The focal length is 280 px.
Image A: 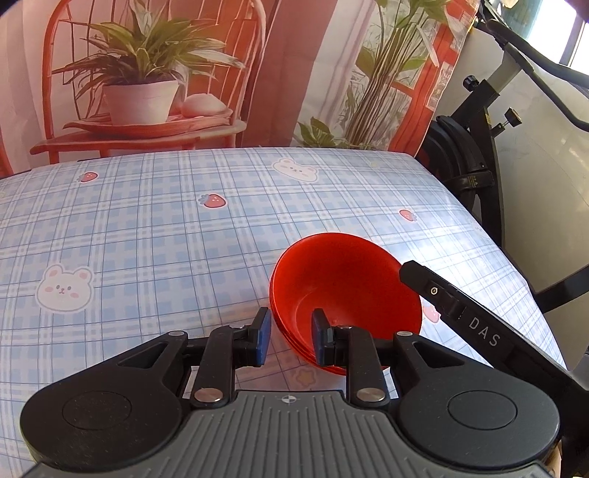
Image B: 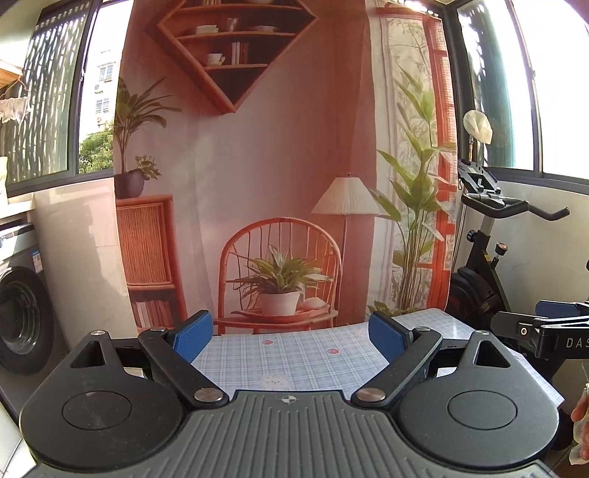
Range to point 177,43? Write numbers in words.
Twenty-six inches.
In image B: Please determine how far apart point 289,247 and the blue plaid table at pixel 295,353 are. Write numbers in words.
Fourteen inches.
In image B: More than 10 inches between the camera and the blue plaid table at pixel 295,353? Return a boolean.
True
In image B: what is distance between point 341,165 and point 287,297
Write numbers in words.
Nineteen inches.
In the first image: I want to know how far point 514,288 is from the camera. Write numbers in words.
Fourteen inches.
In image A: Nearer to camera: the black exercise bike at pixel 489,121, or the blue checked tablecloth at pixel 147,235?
The blue checked tablecloth.
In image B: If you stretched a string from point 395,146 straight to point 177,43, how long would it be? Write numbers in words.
Thirty-three inches.
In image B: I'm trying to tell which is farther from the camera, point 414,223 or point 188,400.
Point 414,223.
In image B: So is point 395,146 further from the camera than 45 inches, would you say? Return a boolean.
False
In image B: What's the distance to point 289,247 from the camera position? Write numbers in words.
Thirty-five inches.
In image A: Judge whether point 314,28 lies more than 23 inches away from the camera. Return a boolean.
False
